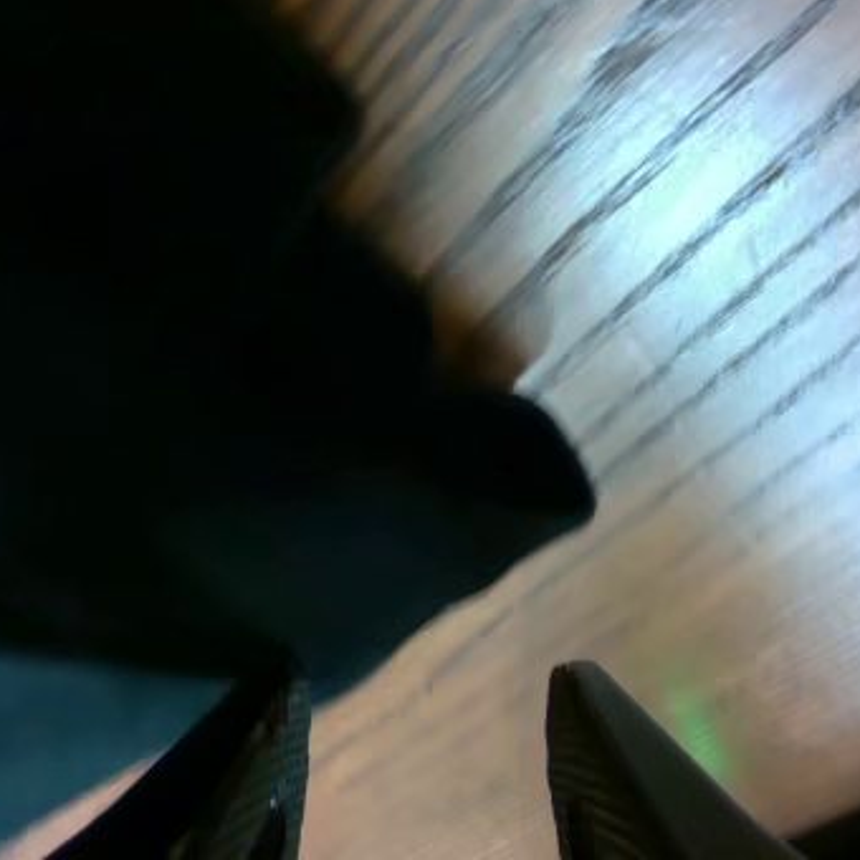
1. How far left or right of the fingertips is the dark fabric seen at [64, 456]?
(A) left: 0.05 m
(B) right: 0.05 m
(A)
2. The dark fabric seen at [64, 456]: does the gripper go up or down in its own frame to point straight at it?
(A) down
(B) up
(B)
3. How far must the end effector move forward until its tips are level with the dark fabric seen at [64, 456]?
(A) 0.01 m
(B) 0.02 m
(B)
